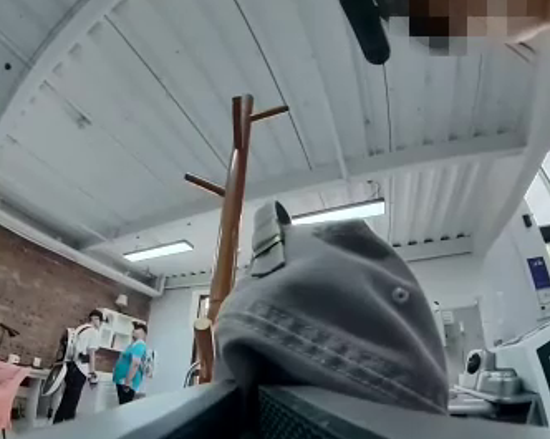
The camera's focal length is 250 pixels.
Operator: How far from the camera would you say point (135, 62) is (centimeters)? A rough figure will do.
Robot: 148cm.
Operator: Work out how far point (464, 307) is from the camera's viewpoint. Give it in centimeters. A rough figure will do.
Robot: 251cm.
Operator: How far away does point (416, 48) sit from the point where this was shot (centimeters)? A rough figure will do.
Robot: 142cm.
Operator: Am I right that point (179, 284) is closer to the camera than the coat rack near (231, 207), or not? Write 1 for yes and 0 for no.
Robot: 0
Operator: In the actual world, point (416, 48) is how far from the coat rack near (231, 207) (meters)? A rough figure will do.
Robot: 1.82m.
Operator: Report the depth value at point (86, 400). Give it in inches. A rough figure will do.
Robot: 98in.
